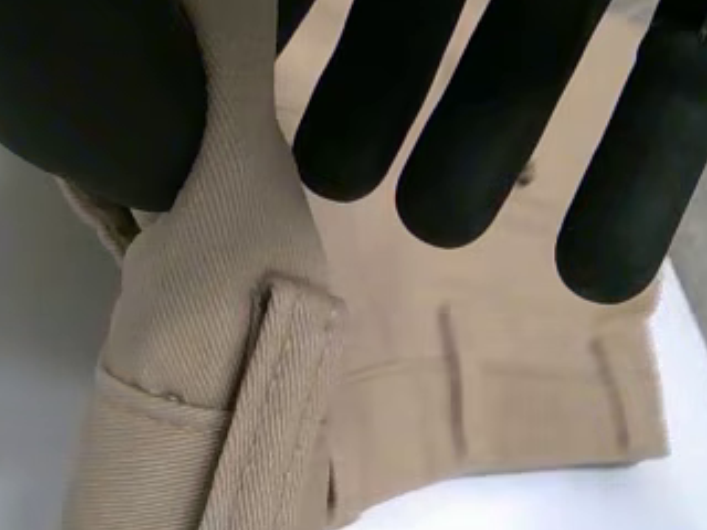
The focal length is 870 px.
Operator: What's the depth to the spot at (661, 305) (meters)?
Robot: 0.568
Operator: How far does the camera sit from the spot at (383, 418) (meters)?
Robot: 0.273
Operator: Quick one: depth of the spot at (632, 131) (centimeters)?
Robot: 12.1
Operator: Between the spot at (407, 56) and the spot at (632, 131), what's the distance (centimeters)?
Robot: 3.7
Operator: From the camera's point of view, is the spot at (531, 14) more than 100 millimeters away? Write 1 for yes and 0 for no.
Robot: 1
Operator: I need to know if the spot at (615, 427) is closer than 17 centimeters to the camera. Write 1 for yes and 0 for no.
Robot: 0
